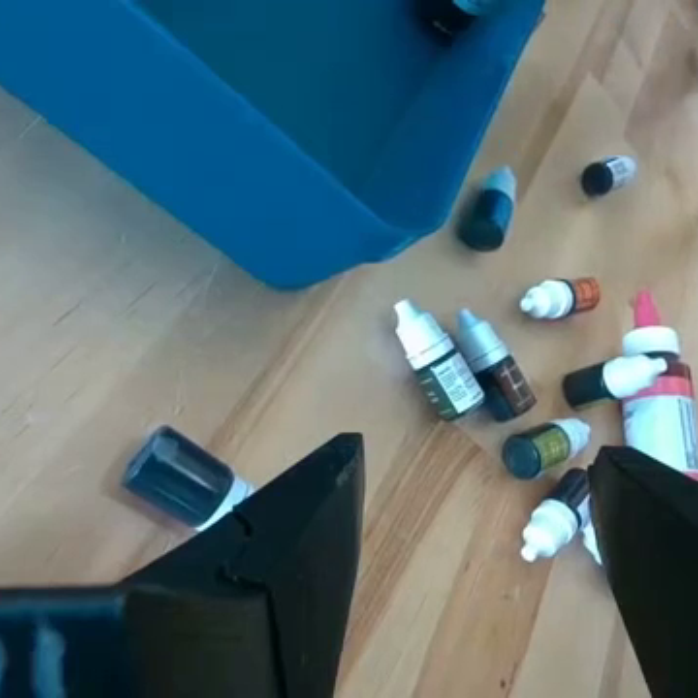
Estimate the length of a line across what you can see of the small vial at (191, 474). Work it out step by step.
True size ~ 2.0 cm
Edges: (166, 512), (207, 451)
Size in the image = sqrt((207 - 166)**2 + (512 - 451)**2) = 73 px
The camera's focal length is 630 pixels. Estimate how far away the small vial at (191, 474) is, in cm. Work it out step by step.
Distance = focal length * true size / size in the image = 630 * 2.0 / 73 = 17.3 cm
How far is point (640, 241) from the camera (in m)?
0.398
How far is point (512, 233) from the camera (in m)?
0.319
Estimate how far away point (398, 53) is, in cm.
30.3
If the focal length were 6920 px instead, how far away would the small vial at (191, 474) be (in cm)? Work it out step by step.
Distance = focal length * true size / size in the image = 6920 * 2.0 / 73 = 189.6 cm
